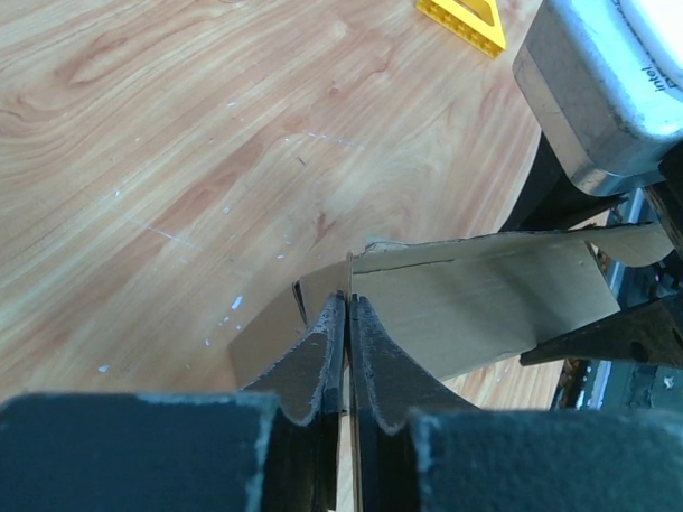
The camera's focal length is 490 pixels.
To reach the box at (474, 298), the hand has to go right.
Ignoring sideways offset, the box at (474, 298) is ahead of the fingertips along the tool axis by three centimetres.
